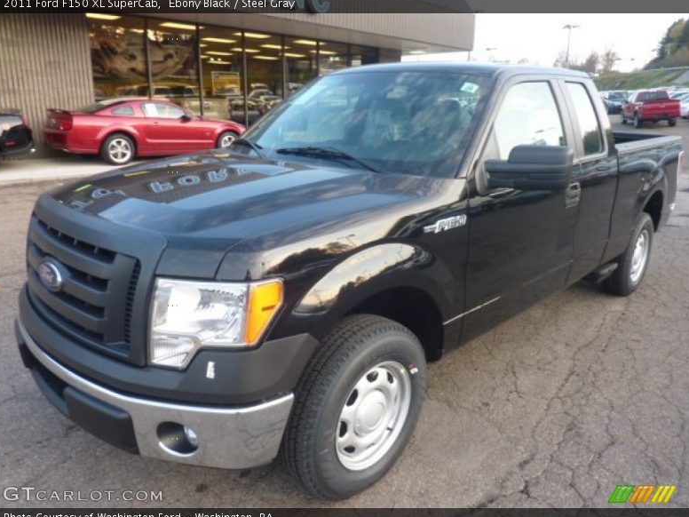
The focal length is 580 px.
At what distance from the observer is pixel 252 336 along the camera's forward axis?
2.10 metres

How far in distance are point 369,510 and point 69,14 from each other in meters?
16.0

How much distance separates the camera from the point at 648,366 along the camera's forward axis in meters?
3.98

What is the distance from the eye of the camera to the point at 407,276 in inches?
103

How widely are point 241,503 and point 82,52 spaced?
51.3 ft

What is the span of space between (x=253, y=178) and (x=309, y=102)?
122cm

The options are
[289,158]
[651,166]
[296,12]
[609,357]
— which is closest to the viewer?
[289,158]

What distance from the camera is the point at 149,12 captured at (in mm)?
16076

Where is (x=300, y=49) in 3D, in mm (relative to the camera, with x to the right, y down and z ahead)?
(-1665, -7923, 22183)

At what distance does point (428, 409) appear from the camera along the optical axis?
11.1 feet

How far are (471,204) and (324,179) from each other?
2.48ft

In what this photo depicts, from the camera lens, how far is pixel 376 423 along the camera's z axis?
106 inches

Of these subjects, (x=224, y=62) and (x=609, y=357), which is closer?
(x=609, y=357)

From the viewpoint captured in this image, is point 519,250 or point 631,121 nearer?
point 519,250

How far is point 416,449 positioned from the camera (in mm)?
3004

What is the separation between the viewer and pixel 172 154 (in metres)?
15.2

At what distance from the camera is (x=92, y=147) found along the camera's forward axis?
44.0 feet

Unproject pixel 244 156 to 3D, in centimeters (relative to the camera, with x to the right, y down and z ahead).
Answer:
(-59, -60, 343)

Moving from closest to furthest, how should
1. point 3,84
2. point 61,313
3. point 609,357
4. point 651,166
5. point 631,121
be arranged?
point 61,313
point 609,357
point 651,166
point 3,84
point 631,121

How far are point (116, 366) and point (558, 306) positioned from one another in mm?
3954

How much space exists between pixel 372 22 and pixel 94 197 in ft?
63.0

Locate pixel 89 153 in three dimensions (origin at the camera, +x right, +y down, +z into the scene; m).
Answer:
(-5.90, -2.43, 13.54)
